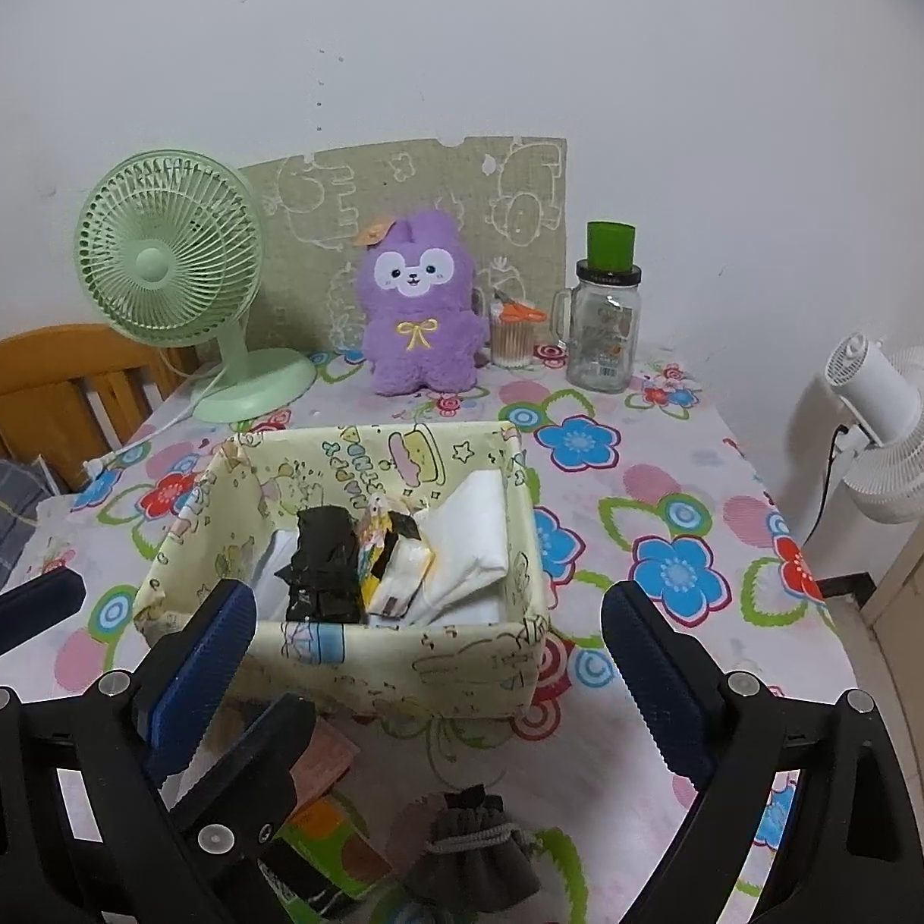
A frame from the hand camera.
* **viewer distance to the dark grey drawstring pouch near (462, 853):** 14.8 cm.
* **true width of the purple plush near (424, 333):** 12.4 cm.
